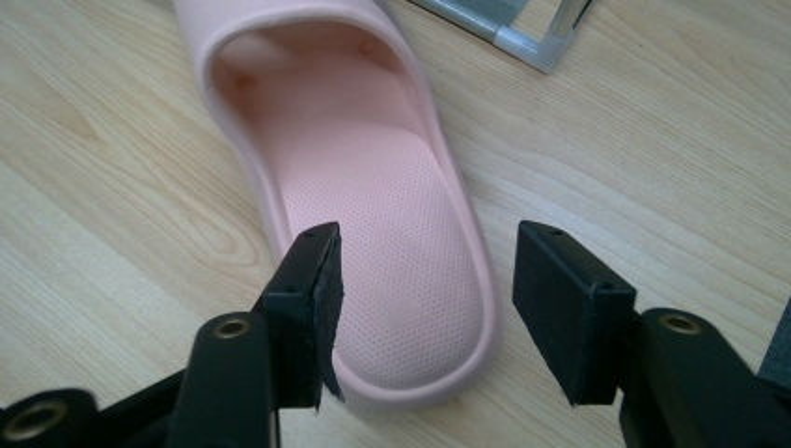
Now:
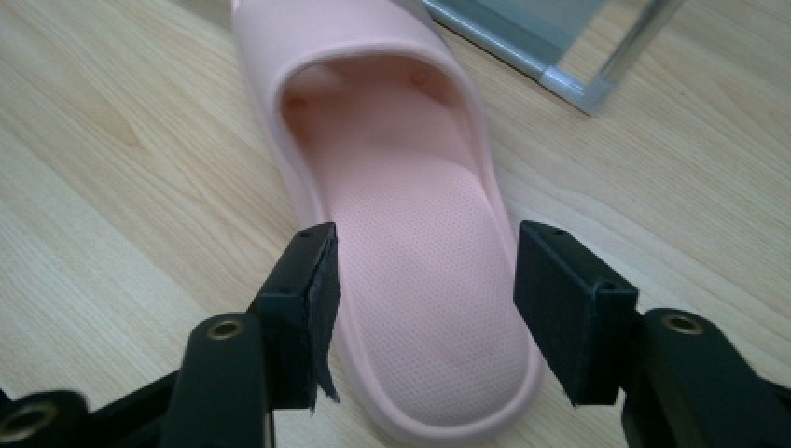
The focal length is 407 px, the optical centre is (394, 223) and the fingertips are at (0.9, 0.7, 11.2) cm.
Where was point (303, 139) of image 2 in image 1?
[249, 116]
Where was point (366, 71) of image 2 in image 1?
[312, 43]
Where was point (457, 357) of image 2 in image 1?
[416, 316]
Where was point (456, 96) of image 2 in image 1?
[396, 61]
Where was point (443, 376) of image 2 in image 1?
[401, 337]
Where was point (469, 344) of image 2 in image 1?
[425, 304]
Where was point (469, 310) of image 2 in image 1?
[424, 272]
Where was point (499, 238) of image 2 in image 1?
[450, 200]
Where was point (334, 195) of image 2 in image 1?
[283, 169]
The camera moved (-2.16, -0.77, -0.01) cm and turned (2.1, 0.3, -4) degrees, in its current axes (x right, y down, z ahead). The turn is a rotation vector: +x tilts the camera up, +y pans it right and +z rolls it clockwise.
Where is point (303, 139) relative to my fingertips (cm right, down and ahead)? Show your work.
Match in image 1: (249, 116)
Lens distortion: small
Without the rotation = (249, 116) rotated by (-2.1, -0.3, 4) degrees = (255, 122)
Parallax in x = 255 − 303 = -48 px
Pixels from centre = 255 − 394 = -139 px
Depth = (focal length × move right − pixels from centre × move ahead) ÷ parallax = (407 × (-2.16) − (-139) × (-0.01)) ÷ (-48) = (-879.12 − 1.39) ÷ (-48) = -880.51 ÷ (-48) = 18.3 cm
Right of the camera = (x − centre x) × depth ÷ focal length = (303 − 394) × 18.3 ÷ 407 = -4.1 cm
Down from the camera = (y − centre y) × depth ÷ focal length = (139 − 223) × 18.3 ÷ 407 = -3.8 cm
Offset = (right, down, depth) − fingertips = (-4.1, -3.8, 18.3) − (0.9, 0.7, 11.2) = (-5.0, -4.5, 7.1) cm
Between the fingers? no
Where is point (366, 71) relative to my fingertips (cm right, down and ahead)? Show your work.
Match in image 1: (312, 43)
Lens distortion: small
Without the rotation = (312, 43) rotated by (-2.1, -0.3, 4) degrees = (323, 55)
Parallax in x = 323 − 366 = -43 px
Pixels from centre = 323 − 394 = -71 px
Depth = (focal length × move right − pixels from centre × move ahead) ÷ parallax = (407 × (-2.16) − (-71) × (-0.01)) ÷ (-43) = (-879.12 − 0.71) ÷ (-43) = -879.83 ÷ (-43) = 20.5 cm
Right of the camera = (x − centre x) × depth ÷ focal length = (366 − 394) × 20.5 ÷ 407 = -1.4 cm
Down from the camera = (y − centre y) × depth ÷ focal length = (71 − 223) × 20.5 ÷ 407 = -7.7 cm
Offset = (right, down, depth) − fingertips = (-1.4, -7.7, 20.5) − (0.9, 0.7, 11.2) = (-2.3, -8.4, 9.3) cm
Between the fingers? no
